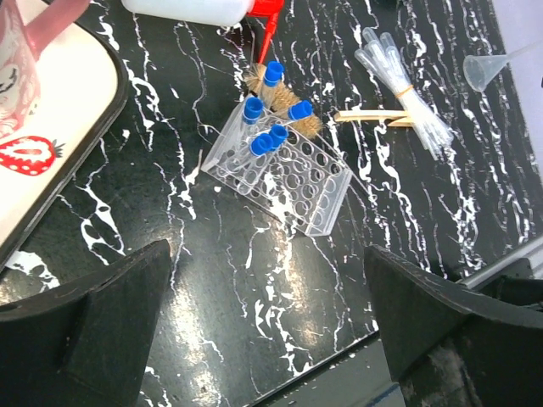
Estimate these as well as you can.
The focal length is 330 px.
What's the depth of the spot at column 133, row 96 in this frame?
Relative to the camera, the spot at column 133, row 96 sits at a depth of 28.2 centimeters.
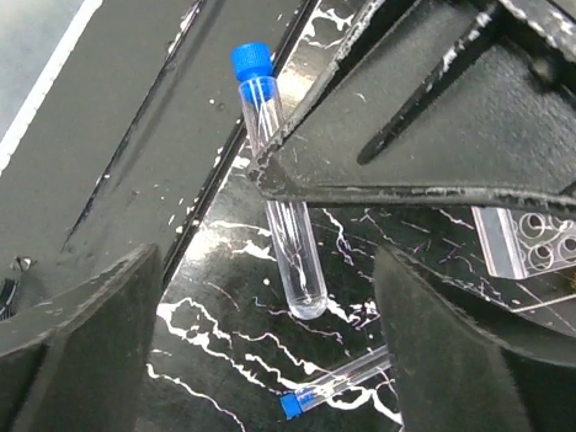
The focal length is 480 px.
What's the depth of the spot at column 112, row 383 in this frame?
Relative to the camera, the spot at column 112, row 383 sits at a depth of 9.1 centimeters.
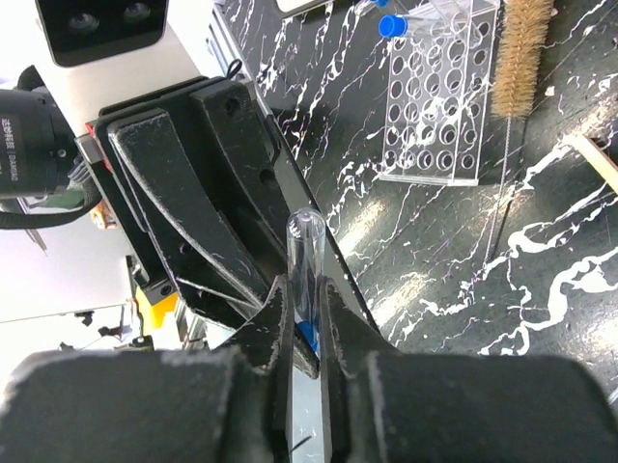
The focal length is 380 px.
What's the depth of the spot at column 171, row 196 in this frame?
Relative to the camera, the spot at column 171, row 196 sits at a depth of 14.4 centimeters.
